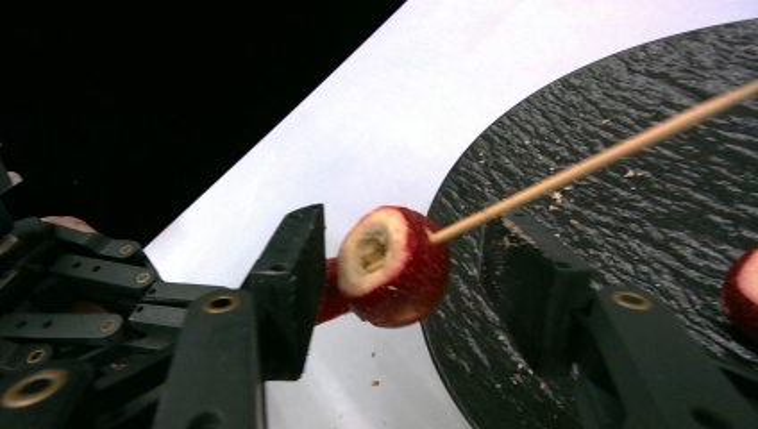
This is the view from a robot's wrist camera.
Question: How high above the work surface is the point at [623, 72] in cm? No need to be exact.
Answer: 2 cm.

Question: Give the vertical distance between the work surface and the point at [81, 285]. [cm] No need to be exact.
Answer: 10 cm.

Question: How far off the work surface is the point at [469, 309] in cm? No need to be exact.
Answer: 2 cm.

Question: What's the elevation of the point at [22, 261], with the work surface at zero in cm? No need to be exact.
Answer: 12 cm.

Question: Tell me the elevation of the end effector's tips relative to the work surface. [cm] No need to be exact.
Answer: 8 cm.

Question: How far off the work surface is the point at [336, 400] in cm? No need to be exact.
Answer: 0 cm.

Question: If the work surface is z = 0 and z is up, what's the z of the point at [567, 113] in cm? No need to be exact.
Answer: 2 cm.

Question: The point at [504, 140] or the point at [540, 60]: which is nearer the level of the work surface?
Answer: The point at [540, 60].

